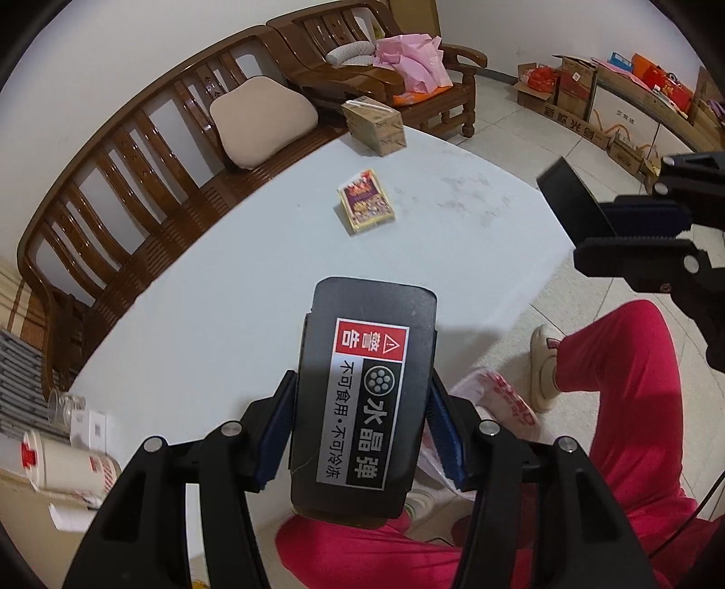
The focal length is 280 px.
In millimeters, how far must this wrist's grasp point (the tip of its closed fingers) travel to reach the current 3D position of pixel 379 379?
33

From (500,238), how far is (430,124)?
1.08 m

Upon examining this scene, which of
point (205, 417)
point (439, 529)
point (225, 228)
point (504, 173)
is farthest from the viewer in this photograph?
point (439, 529)

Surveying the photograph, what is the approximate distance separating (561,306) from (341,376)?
924mm

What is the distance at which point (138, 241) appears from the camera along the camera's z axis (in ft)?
3.22

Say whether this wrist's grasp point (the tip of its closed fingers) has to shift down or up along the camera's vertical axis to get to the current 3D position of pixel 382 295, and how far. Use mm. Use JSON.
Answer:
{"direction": "up", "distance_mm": 38}

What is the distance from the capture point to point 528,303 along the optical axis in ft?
0.91

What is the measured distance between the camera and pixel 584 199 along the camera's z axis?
7.1cm

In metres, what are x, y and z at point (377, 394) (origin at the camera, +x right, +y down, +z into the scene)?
(0.006, 0.033, 0.098)

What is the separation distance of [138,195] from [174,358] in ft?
3.43

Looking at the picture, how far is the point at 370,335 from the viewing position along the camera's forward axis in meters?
0.10

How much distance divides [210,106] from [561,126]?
6.613 ft

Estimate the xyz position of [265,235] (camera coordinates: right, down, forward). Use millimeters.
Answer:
(-150, -109, 412)

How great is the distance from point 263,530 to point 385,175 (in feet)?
1.72

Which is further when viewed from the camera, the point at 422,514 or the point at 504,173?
the point at 422,514

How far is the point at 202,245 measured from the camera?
44.6 centimetres

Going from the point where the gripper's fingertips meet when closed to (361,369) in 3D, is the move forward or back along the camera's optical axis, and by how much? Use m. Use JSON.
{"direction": "back", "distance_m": 0.031}

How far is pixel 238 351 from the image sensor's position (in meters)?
0.33

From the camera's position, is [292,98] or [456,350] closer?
[456,350]

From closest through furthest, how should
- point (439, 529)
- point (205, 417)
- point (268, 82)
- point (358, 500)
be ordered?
point (358, 500) → point (205, 417) → point (439, 529) → point (268, 82)

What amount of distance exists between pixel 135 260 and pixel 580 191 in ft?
4.62

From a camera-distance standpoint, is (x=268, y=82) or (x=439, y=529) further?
(x=268, y=82)

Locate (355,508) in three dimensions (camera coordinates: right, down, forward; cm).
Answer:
(-0.2, 8.1, 9.0)

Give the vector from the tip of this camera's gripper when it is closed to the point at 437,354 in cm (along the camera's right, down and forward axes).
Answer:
(7.9, 1.6, 14.3)

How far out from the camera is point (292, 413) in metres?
0.10

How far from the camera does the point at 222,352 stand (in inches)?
13.04

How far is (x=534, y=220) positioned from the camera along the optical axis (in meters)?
0.32
